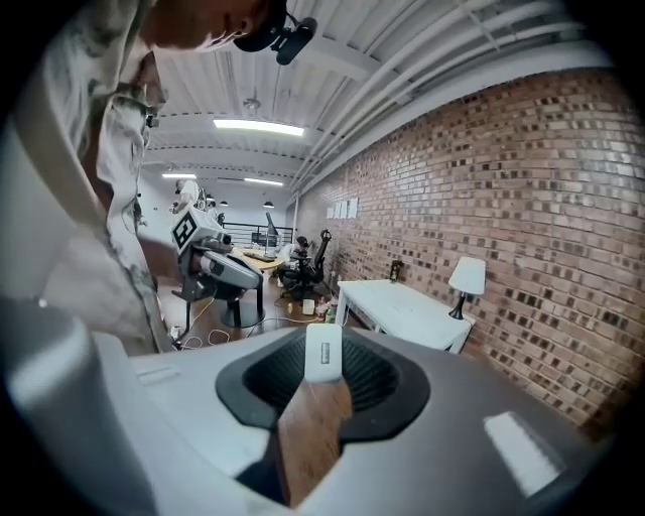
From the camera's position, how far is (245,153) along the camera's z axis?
3.269 m

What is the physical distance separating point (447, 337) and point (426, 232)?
79.1cm

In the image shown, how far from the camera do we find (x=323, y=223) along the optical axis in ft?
10.365

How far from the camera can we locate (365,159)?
184.8 centimetres

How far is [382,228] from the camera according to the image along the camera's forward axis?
1534 mm

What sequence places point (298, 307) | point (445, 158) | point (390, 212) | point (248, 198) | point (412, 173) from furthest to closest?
point (248, 198)
point (298, 307)
point (390, 212)
point (412, 173)
point (445, 158)

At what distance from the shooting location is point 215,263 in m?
0.203

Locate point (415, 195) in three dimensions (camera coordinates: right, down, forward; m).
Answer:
(0.779, -0.507, 1.146)

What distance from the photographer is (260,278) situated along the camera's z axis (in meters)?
0.224

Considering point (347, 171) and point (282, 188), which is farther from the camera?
point (282, 188)

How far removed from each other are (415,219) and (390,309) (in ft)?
2.661

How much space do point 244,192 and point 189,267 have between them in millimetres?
5504

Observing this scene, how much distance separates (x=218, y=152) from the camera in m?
3.081

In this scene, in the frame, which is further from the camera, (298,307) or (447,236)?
(298,307)

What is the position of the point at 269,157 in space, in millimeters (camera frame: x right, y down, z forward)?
(-1453, -2534, 3486)

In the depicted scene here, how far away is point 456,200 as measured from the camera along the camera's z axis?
822mm

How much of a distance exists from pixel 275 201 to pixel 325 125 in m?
3.198

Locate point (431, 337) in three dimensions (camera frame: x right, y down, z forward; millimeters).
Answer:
(470, 366, 539)

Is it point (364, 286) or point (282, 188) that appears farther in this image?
point (282, 188)

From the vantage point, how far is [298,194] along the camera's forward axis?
492.6 cm

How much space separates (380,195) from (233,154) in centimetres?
393.5

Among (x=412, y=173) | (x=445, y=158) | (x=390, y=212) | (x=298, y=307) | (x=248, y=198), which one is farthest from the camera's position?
(x=248, y=198)

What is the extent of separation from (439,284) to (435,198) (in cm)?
64.7
